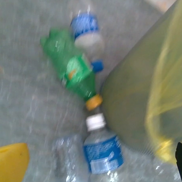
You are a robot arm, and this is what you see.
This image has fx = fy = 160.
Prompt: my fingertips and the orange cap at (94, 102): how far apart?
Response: About 0.193 metres from the orange cap at (94, 102).

